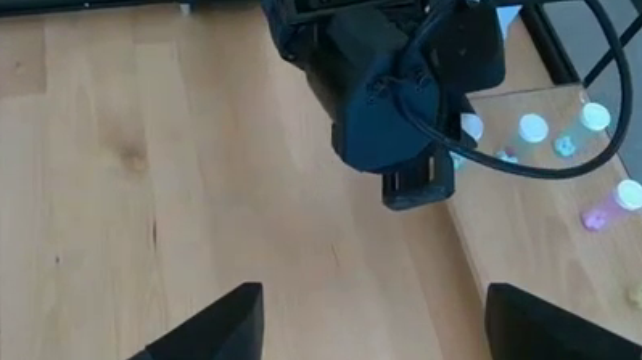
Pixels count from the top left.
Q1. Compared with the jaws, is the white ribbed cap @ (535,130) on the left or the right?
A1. Confirmed: right.

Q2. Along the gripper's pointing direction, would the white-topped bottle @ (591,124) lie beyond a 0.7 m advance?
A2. No

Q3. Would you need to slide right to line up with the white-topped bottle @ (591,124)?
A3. Yes

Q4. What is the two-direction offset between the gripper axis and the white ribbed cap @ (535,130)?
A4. Aligning the claw with the white ribbed cap @ (535,130) in gripper coordinates takes 17.7 cm to the right and 3.7 cm down.

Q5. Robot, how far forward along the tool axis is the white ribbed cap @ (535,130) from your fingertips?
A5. Looks like 36.5 cm.

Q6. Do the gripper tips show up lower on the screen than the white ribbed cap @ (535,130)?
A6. Yes.

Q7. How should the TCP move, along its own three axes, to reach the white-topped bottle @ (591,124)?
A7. It's 23.5 cm to the right, 3.4 cm down and 38.1 cm forward in the gripper's frame.

